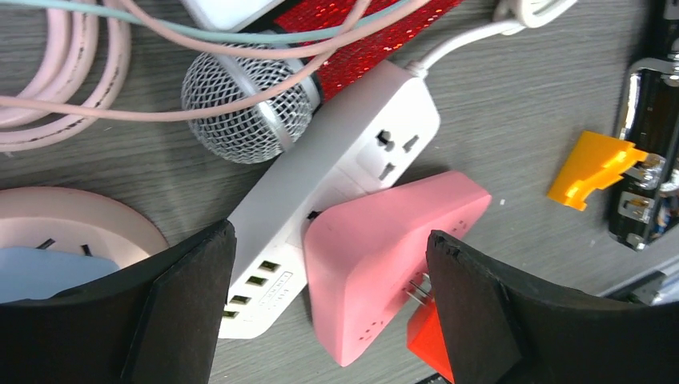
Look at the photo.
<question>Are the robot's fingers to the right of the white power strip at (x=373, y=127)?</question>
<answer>Nope.</answer>
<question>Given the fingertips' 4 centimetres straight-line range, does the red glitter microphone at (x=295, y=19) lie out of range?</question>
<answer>Yep.</answer>
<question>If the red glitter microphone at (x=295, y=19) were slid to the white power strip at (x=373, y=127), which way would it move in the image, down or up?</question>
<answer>Down.</answer>
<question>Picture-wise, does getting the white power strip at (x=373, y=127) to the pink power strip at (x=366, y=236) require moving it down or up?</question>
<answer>Down.</answer>
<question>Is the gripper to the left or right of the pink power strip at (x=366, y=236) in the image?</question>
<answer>Left.</answer>
